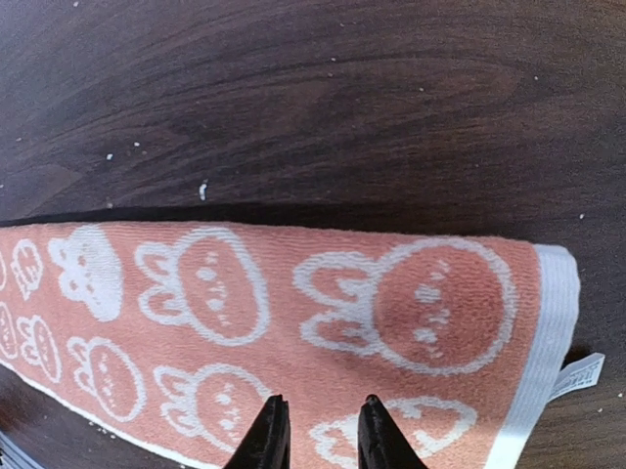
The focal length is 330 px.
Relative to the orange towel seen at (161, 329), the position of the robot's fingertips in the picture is lower.
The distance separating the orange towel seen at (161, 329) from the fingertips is 0.08m.
